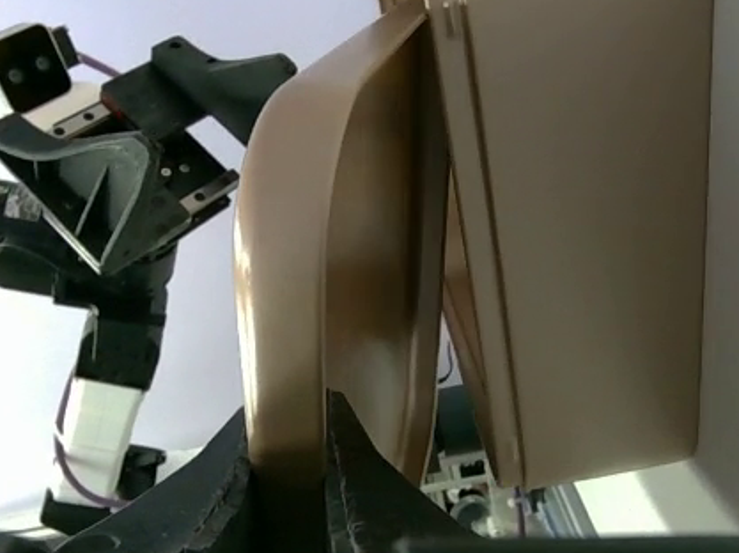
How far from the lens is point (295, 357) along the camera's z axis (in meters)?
0.096

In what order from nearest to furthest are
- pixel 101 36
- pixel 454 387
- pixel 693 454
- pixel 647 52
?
pixel 647 52
pixel 693 454
pixel 454 387
pixel 101 36

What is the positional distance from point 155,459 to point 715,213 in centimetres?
59.5

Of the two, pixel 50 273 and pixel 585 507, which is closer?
pixel 585 507

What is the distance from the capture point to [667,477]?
0.249 meters

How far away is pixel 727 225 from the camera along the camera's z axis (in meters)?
0.169

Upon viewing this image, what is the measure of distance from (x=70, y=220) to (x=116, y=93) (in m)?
0.097

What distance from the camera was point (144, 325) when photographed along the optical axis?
1.617 ft

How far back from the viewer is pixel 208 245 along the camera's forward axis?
0.856 metres

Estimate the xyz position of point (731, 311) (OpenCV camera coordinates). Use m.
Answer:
(0.087, 0.009, 0.175)

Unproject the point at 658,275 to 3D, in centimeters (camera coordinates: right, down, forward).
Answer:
(7.7, 0.0, 19.3)

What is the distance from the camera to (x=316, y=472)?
101mm

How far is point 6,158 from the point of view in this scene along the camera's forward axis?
358mm

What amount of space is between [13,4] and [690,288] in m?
0.761

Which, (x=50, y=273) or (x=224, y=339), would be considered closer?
(x=50, y=273)

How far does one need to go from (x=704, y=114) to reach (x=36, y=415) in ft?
3.270

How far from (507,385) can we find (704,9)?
4.24 inches

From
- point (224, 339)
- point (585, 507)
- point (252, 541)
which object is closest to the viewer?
point (252, 541)

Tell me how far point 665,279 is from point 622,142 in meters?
0.041

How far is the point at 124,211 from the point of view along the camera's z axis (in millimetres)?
340

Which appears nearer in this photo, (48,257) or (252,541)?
(252,541)

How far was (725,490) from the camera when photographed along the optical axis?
197 millimetres

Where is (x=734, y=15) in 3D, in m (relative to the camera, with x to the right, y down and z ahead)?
(0.073, -0.053, 0.148)
